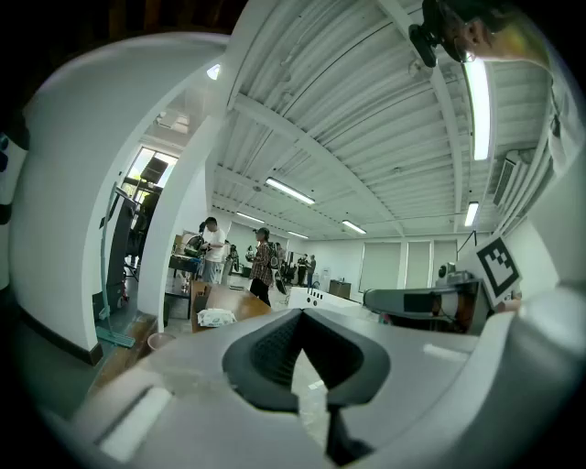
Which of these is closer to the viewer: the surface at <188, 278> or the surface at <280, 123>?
surface at <280, 123>
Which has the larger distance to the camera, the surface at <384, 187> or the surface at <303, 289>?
surface at <303, 289>
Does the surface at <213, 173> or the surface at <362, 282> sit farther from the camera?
surface at <362, 282>
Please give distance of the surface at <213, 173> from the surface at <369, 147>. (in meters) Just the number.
3.12
